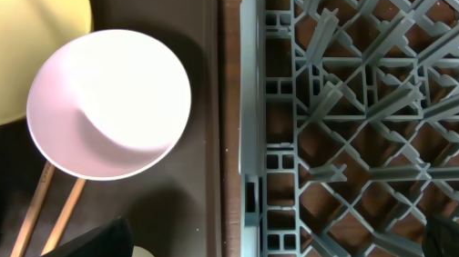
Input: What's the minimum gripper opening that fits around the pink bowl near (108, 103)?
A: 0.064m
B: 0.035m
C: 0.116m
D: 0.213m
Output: C: 0.116m
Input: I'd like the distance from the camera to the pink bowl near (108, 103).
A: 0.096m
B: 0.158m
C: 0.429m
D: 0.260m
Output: D: 0.260m
